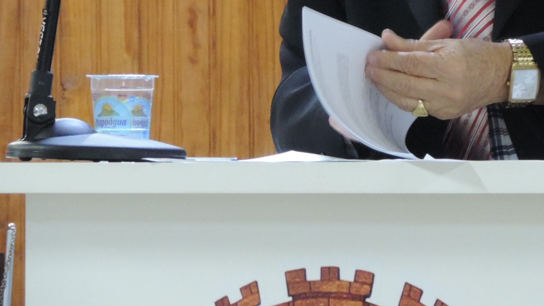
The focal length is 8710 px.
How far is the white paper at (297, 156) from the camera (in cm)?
897.0
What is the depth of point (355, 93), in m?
8.910
